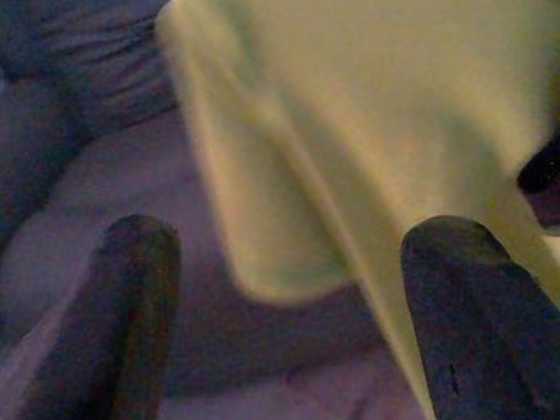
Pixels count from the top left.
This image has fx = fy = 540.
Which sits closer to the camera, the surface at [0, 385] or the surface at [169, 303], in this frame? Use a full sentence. Between the surface at [0, 385] and the surface at [169, 303], the one closer to the camera is the surface at [0, 385].
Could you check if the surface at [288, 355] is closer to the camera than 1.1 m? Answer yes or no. Yes.
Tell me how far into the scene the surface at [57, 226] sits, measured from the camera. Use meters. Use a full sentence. In camera coordinates, the surface at [57, 226] has a depth of 0.823 m.
